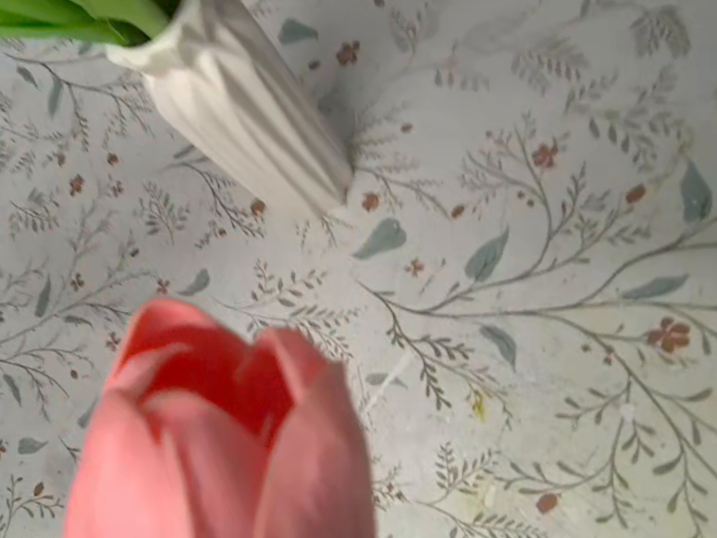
What depth would a depth sensor at the camera report for the spot at pixel <477, 461>? Round it.
About 34 centimeters.
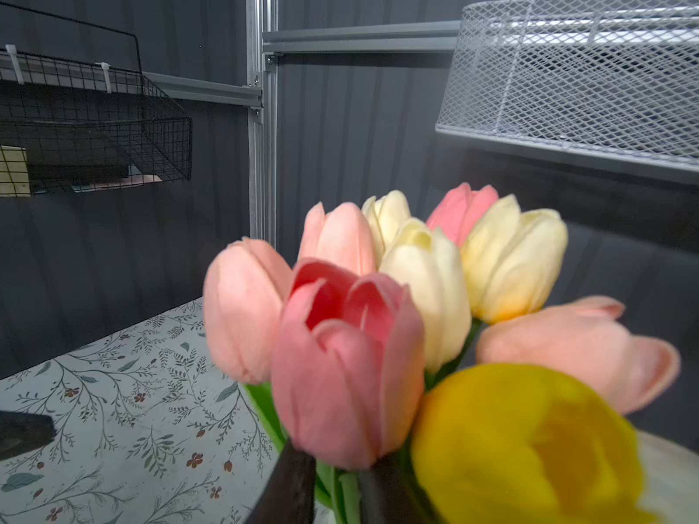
What depth would a depth sensor at the camera report for the spot at pixel <31, 212>? Round it.
About 39 centimeters.
